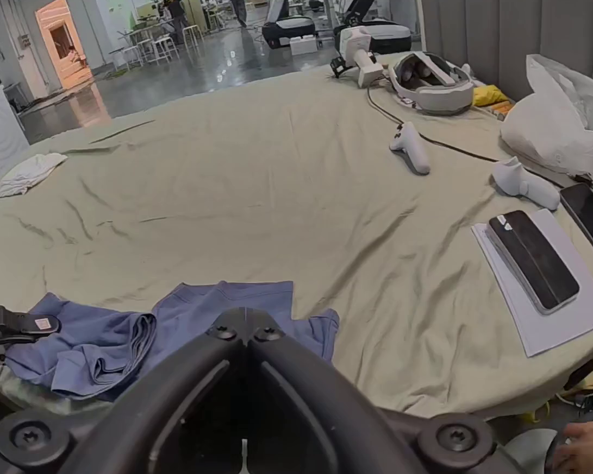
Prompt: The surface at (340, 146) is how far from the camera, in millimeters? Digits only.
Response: 624

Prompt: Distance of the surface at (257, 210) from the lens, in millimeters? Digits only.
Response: 514

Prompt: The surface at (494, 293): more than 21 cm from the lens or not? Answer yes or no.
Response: yes

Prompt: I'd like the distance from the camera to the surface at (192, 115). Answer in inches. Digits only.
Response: 35.5

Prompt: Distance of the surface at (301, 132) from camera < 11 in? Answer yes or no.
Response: no

